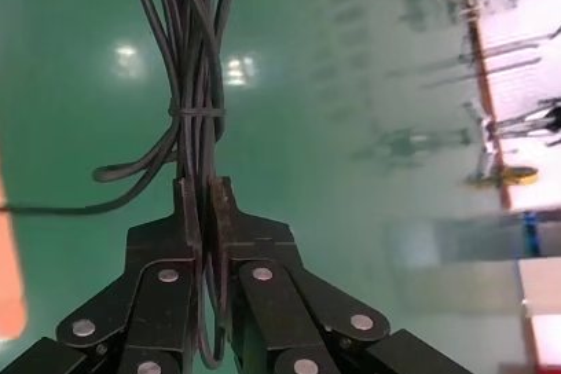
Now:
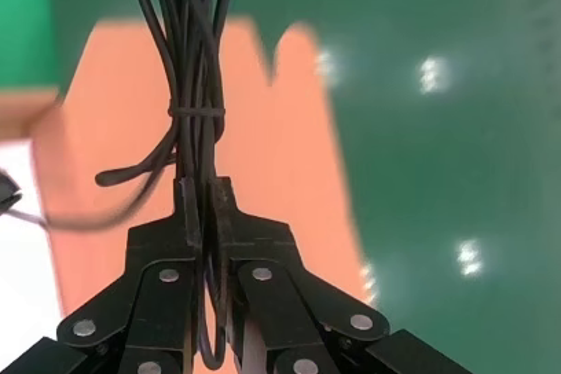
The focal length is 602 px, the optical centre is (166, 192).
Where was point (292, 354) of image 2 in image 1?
on the gripper
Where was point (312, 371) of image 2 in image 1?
on the gripper
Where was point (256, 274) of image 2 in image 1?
on the gripper
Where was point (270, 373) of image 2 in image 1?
on the gripper
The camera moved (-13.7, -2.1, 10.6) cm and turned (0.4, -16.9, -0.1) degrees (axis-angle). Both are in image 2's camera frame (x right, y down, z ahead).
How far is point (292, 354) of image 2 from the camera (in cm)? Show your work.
Match in image 1: it moves with the camera, so can't triangulate
Depth by eye ≈ 9.3 cm
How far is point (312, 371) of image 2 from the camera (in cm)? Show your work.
Match in image 1: it moves with the camera, so can't triangulate
Depth by eye ≈ 8.8 cm
